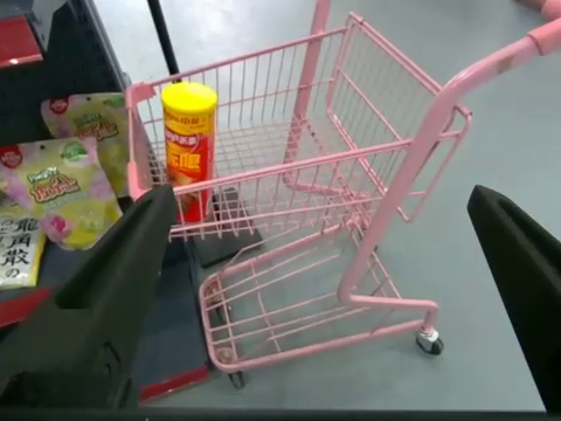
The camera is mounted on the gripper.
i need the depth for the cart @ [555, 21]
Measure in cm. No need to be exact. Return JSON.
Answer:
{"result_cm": 45}
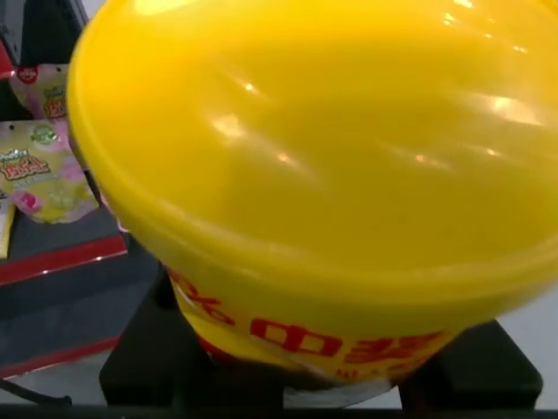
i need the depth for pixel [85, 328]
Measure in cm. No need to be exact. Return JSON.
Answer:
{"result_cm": 99}
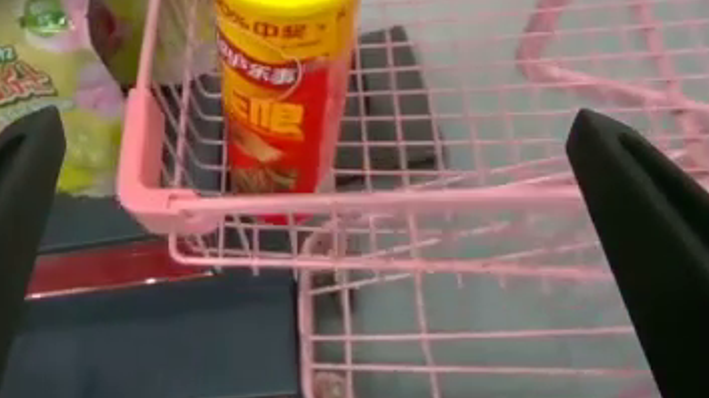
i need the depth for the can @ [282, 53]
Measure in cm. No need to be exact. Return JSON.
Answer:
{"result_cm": 28}
